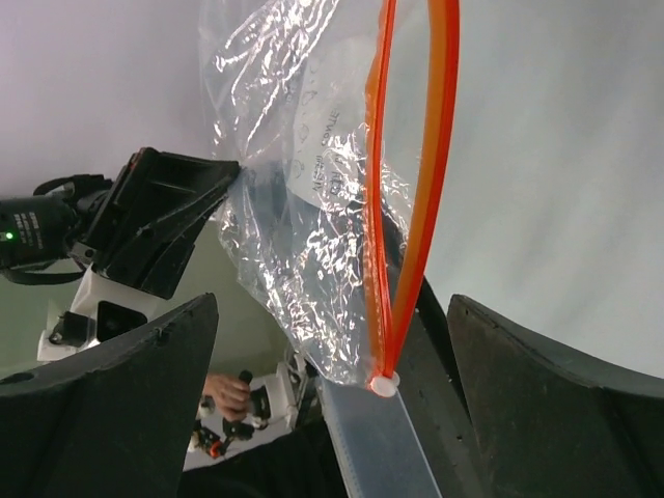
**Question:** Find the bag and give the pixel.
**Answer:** [302, 176]

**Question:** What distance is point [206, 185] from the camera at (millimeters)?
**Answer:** approximately 285 mm

